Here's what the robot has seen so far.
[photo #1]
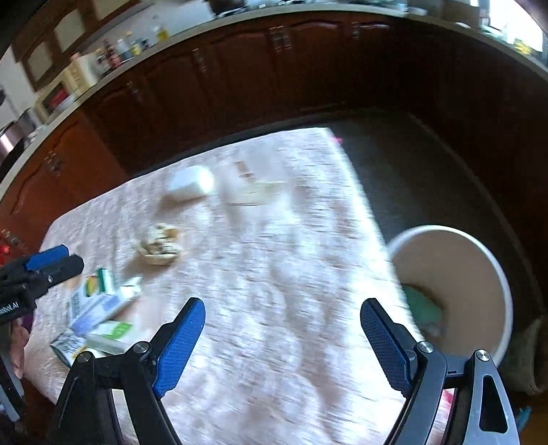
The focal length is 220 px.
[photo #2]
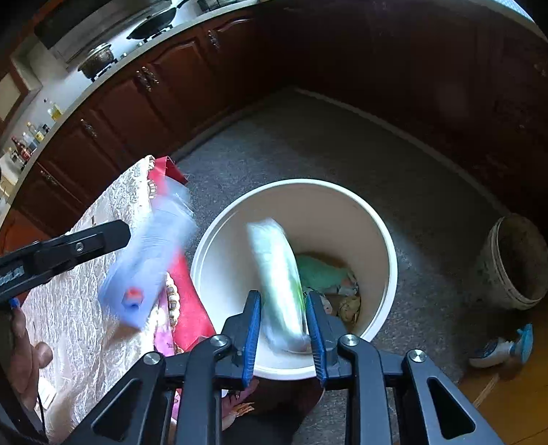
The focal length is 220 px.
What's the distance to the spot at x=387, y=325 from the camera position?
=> About 54.6 centimeters
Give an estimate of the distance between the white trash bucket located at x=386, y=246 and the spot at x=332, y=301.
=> About 22.6 centimeters
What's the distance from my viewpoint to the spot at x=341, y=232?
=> About 36.2 centimeters
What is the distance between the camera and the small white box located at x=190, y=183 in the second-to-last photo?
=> About 28.1 centimeters
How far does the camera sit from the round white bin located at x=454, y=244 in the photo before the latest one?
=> About 28.8 centimeters
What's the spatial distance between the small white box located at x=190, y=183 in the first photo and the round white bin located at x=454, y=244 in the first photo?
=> About 42.4 centimeters
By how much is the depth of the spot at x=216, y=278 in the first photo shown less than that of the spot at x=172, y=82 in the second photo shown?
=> 76.4 centimeters
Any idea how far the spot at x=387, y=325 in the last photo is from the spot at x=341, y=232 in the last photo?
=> About 40.3 centimeters
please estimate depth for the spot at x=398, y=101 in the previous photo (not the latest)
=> About 122.0 centimeters
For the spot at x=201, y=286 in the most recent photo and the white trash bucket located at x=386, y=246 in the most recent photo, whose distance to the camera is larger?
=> The spot at x=201, y=286 in the most recent photo
